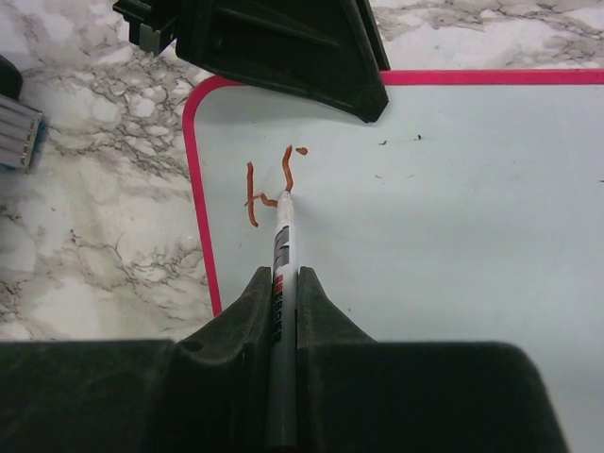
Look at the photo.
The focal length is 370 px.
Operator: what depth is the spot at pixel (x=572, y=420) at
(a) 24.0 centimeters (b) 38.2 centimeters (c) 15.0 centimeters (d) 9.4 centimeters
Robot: a
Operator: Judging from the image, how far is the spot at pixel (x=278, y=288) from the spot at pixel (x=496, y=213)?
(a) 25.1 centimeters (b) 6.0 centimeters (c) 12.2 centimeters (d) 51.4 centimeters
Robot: c
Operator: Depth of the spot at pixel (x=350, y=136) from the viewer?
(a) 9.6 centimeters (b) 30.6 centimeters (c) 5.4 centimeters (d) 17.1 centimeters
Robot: d
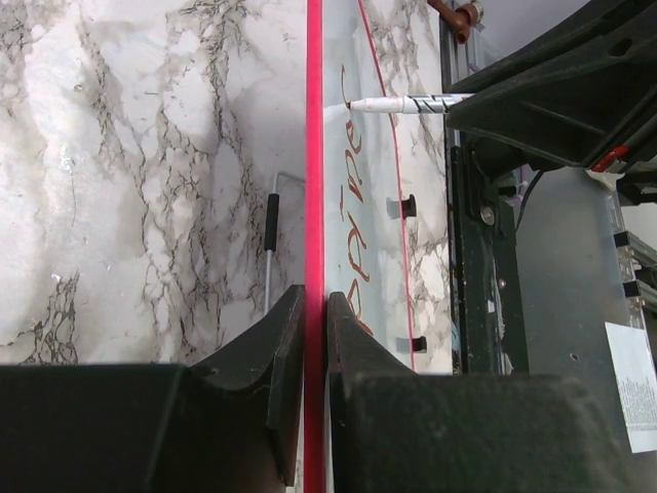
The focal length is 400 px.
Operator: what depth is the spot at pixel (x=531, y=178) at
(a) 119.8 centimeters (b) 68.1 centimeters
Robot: b
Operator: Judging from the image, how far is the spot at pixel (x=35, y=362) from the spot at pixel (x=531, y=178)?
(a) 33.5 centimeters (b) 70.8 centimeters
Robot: b
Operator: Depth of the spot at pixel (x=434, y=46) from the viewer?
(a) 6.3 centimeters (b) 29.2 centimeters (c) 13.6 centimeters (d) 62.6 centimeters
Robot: d
